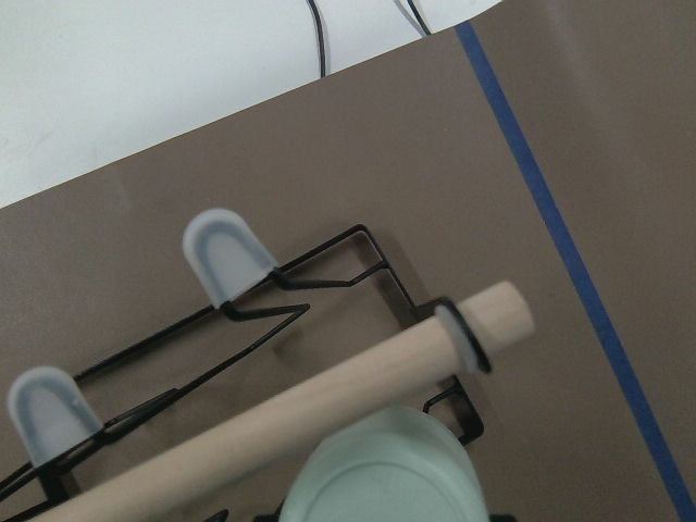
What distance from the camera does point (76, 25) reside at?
0.444m

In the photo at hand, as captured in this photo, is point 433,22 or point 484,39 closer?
point 484,39

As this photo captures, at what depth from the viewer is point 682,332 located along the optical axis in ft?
0.924

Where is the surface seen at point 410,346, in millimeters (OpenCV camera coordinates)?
(14, 19, 115)

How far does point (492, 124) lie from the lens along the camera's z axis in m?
0.303

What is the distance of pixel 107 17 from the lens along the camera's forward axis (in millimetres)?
443

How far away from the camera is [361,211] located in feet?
0.993

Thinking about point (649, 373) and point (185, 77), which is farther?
point (185, 77)

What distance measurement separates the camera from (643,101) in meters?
0.298

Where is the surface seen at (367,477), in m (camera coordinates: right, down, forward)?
(0.005, 0.062, 0.146)

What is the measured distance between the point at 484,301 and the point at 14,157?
1.513 feet

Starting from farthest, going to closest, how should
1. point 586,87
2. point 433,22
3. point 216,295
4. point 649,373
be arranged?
1. point 433,22
2. point 586,87
3. point 649,373
4. point 216,295

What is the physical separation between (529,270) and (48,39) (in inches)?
17.65

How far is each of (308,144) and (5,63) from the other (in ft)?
1.071

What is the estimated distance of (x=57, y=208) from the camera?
31.6cm

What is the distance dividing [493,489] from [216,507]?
15.5 centimetres

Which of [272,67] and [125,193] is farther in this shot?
[272,67]

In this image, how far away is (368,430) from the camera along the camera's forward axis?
16.5cm

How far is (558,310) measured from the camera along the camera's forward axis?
0.944 feet

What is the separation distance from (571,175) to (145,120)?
33.8cm

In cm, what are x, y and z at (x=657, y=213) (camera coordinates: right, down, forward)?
(17.8, -2.9, 29.0)

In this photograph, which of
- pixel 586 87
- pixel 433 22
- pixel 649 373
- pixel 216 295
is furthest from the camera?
pixel 433 22

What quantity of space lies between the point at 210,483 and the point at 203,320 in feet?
0.641
